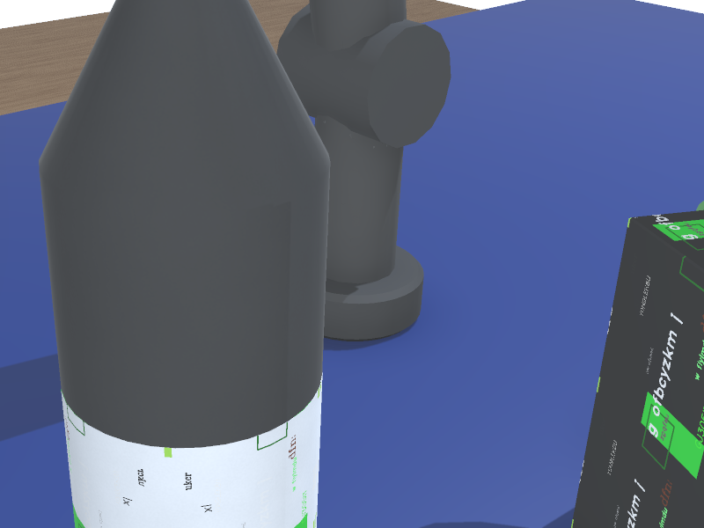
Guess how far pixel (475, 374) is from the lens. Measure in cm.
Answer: 63.2 centimeters
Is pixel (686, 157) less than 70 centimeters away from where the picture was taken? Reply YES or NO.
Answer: NO
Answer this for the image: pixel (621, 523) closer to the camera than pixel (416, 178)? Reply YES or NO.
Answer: YES
